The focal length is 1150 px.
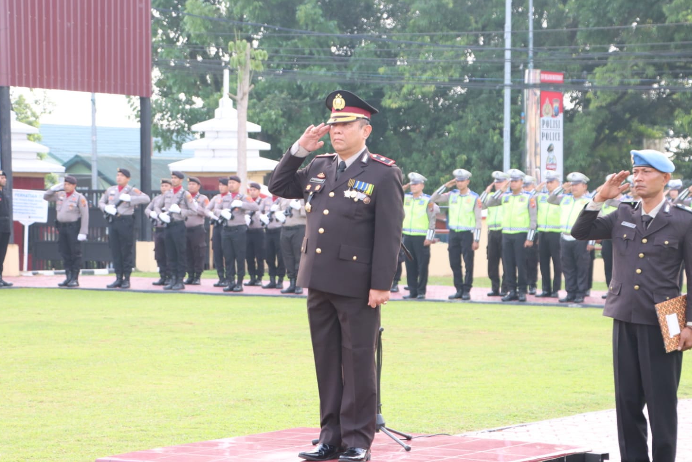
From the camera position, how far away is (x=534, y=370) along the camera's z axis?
11.3m

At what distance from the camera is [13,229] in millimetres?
24909

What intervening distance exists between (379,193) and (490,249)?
14569mm

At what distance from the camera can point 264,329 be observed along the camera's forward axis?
48.6ft

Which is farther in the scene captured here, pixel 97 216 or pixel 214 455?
pixel 97 216

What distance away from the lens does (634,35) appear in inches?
1359

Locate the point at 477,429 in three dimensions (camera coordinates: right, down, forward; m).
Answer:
(0.93, 1.41, 8.16)

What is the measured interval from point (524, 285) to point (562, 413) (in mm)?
10610

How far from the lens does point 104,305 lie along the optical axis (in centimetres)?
1817

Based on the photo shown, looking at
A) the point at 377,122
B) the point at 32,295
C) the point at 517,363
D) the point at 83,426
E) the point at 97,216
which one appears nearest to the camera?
the point at 83,426

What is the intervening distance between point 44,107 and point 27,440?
47.7 m

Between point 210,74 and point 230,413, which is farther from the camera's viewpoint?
point 210,74

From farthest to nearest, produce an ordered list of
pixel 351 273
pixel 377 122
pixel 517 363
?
pixel 377 122, pixel 517 363, pixel 351 273

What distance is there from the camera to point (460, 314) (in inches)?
674

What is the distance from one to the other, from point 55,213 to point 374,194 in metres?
21.7

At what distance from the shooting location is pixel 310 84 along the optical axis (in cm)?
3959

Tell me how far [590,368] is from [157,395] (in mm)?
4401

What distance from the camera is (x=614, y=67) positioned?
34258 millimetres

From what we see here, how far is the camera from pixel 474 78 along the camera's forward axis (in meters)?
38.4

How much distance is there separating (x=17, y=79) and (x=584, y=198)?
11565 mm

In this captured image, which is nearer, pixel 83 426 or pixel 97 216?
pixel 83 426

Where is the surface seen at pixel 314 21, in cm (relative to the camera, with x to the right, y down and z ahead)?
(-111, -726, 3991)

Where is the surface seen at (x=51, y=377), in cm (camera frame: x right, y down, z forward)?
(-270, 134, 1054)
